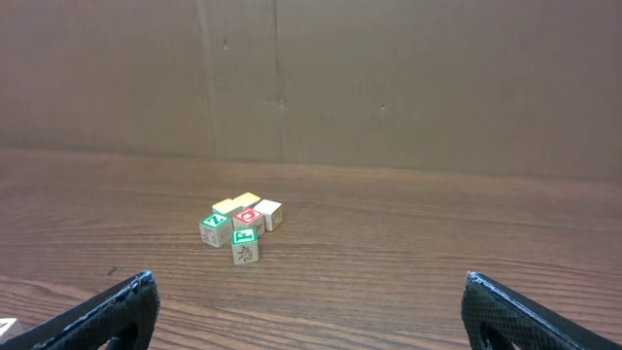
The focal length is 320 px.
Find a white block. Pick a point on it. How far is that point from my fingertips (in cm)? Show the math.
Where the fingertips would meet: at (307, 289), depth: about 9.5 cm
White block: at (270, 208), depth: about 43.5 cm
Forward = object depth - fingertip depth = 43.5 - 9.5 = 34.0 cm
Right of the fingertips: about -5.2 cm
Down from the fingertips: about 1.3 cm
Total distance = sqrt(forward^2 + right^2 + down^2) = sqrt(34.0^2 + (-5.2)^2 + 1.3^2) = 34.4 cm
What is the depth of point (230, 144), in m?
0.66
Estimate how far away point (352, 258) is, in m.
0.39
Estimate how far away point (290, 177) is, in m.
0.59
